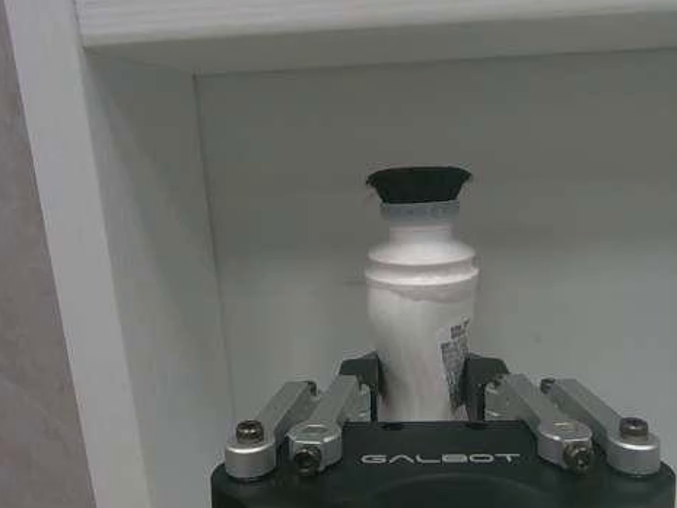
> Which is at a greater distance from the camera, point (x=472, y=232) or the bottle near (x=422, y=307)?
point (x=472, y=232)
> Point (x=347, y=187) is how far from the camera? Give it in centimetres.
25.4
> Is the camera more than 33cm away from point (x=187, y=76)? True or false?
False.
